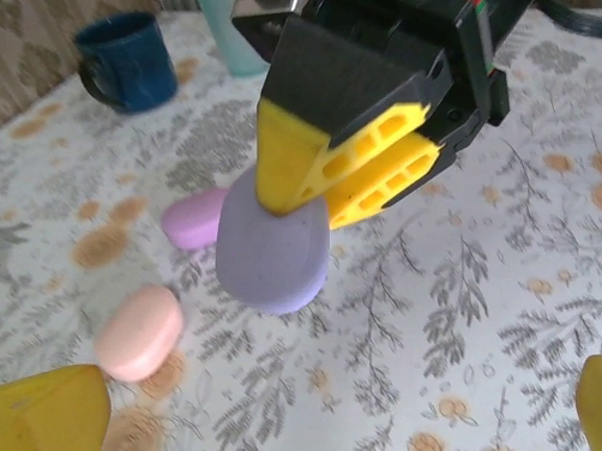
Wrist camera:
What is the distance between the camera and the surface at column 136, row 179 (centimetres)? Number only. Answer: 44.9
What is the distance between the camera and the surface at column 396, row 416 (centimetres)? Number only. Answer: 24.6
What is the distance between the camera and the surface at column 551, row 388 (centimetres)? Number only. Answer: 23.9
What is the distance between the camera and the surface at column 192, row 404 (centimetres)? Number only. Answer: 27.5
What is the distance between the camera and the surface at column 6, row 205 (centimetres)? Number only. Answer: 45.6
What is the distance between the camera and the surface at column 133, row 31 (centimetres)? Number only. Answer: 54.2
